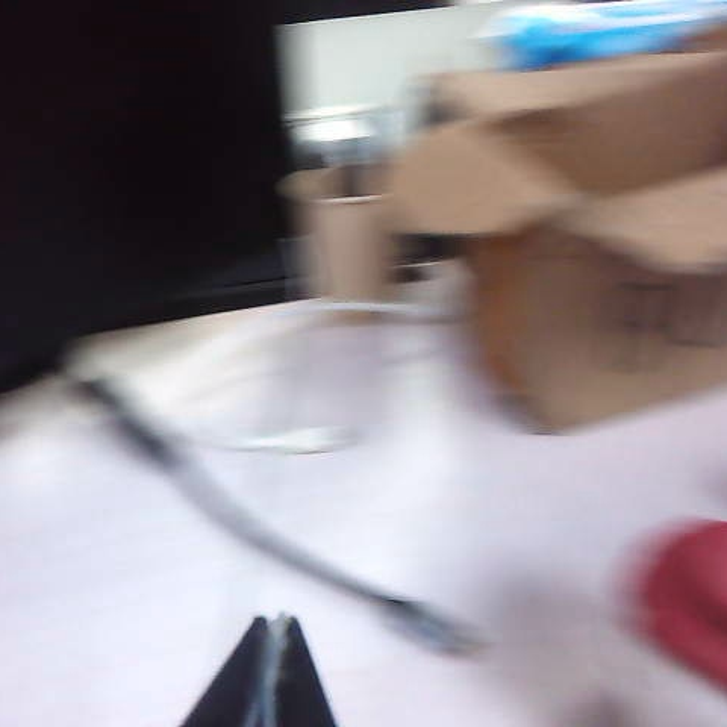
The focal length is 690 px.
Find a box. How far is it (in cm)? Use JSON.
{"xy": [630, 197], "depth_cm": 26.7}
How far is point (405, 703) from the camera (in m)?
0.237
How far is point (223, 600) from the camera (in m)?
0.281
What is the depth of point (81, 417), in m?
0.400
